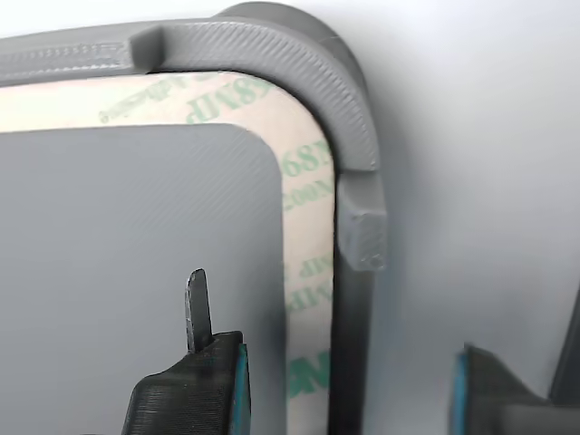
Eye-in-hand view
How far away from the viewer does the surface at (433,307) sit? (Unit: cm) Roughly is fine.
21 cm
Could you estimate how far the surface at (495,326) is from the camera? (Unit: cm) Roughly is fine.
21 cm
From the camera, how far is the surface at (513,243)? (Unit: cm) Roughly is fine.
19 cm
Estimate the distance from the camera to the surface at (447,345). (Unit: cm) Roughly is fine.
21 cm
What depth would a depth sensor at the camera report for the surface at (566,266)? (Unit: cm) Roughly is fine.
20 cm
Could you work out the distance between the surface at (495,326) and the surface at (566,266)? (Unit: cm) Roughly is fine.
3 cm
